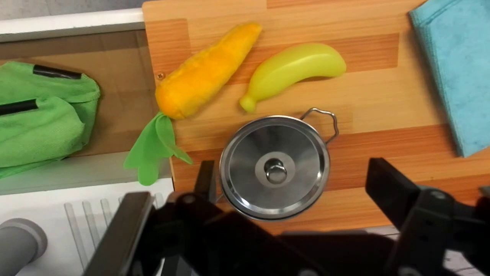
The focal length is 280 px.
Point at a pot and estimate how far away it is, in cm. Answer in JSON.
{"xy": [334, 124], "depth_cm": 27.0}
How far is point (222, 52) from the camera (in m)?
0.231
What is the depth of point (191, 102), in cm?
22.9
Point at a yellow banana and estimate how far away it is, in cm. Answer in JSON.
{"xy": [295, 71], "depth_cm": 23.7}
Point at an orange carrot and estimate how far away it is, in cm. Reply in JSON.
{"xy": [207, 73], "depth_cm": 22.7}
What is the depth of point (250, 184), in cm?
26.4
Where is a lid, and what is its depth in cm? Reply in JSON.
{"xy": [249, 153], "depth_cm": 25.8}
